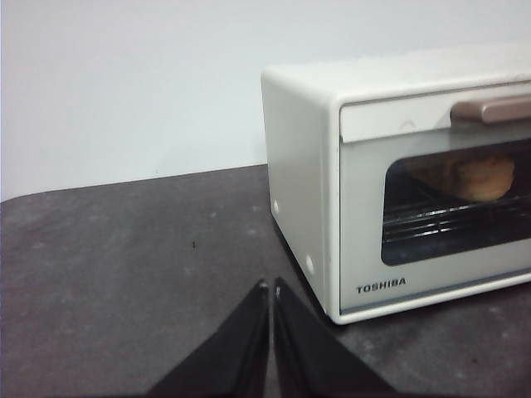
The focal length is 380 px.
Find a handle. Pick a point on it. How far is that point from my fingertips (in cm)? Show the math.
Where the fingertips would meet: at (271, 275), depth ≈ 13.3 cm
Handle: at (506, 108), depth ≈ 21.9 cm
Ahead = object depth - fingertip depth = 21.9 - 13.3 = 8.6 cm
Right of the fingertips ≈ 13.6 cm
Down from the fingertips ≈ -8.0 cm
Total distance = sqrt(ahead^2 + right^2 + down^2) = sqrt(8.6^2 + 13.6^2 + (-8.0)^2) = 18.0 cm
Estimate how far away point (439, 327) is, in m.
0.32
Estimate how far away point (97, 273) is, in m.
0.44
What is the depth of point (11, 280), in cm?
43.5
